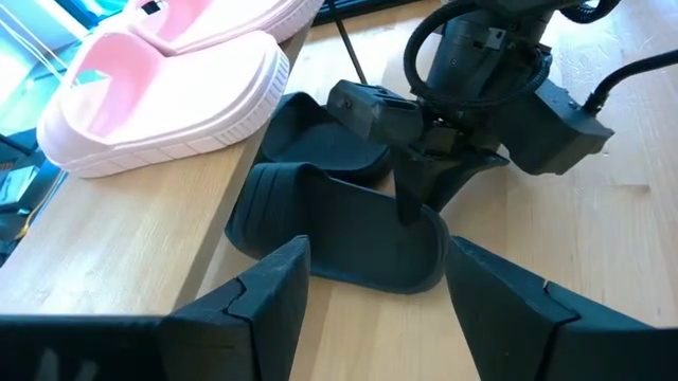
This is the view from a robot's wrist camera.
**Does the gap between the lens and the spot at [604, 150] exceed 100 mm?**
Yep.

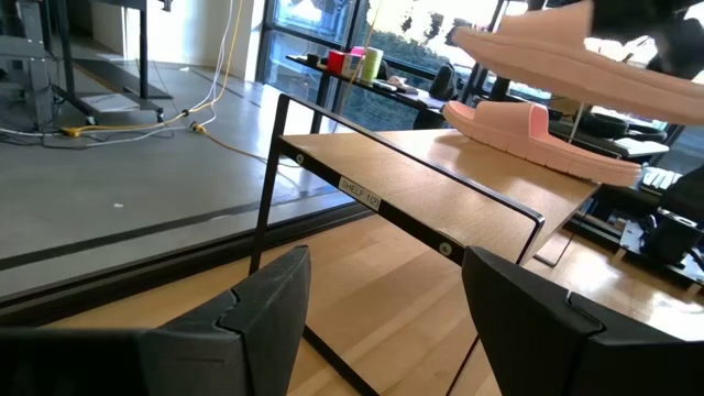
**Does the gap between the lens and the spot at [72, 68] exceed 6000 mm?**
Nope.

